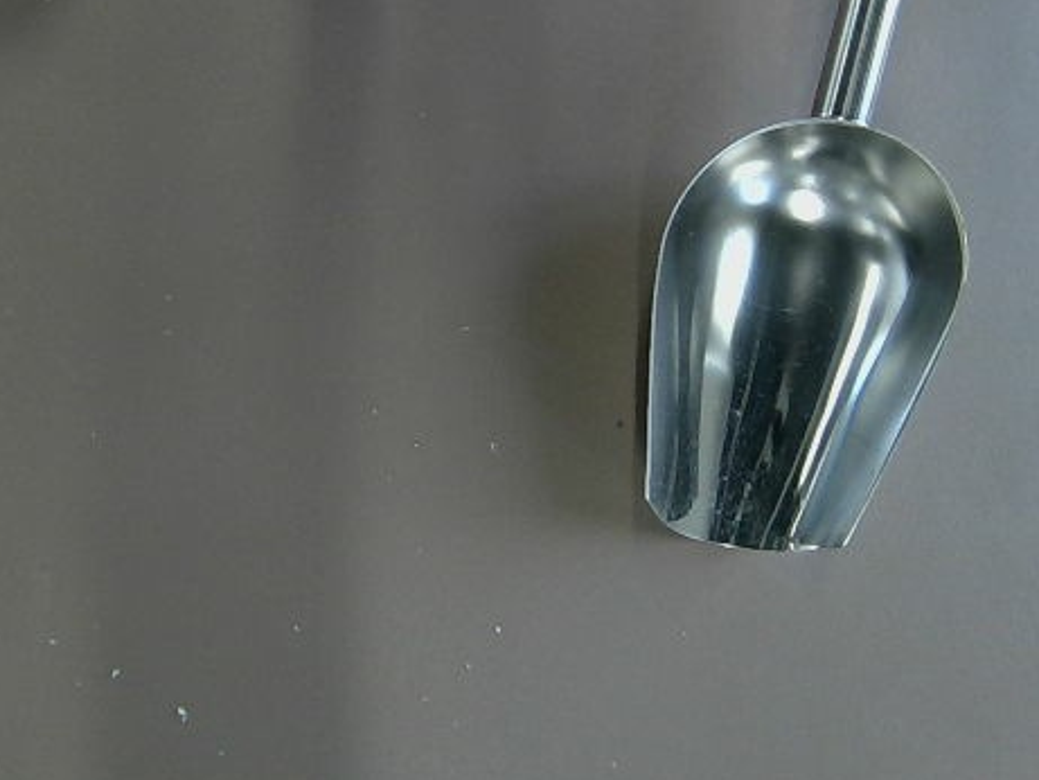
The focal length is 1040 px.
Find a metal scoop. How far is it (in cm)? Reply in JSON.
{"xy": [812, 253], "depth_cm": 34.4}
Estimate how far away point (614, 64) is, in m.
0.373
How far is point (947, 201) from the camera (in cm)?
32.0
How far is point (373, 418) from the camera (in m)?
0.367
